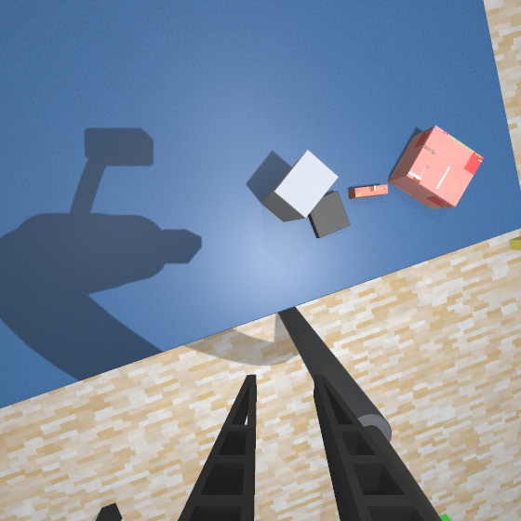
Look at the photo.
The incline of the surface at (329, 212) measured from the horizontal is 0°.
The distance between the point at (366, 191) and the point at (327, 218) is 0.078 metres.
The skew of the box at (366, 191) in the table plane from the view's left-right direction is 7°.
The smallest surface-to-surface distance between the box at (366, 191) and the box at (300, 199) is 0.076 metres.
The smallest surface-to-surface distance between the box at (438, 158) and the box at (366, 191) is 0.018 metres.
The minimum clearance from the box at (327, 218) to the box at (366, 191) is 0.022 metres.
